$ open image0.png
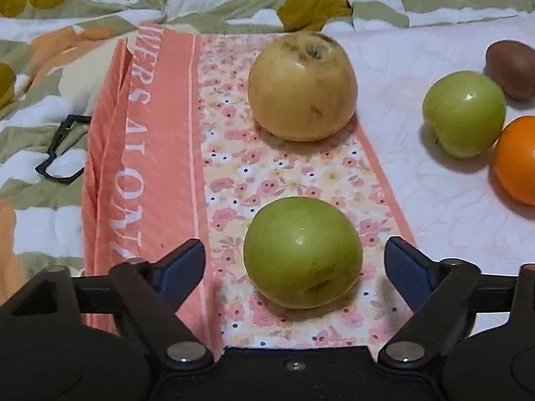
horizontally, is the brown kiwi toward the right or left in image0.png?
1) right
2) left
1
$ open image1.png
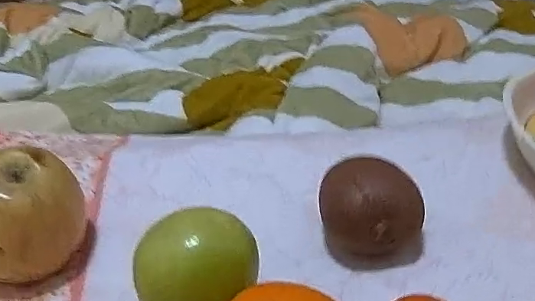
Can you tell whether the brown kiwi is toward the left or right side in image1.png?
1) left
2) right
2
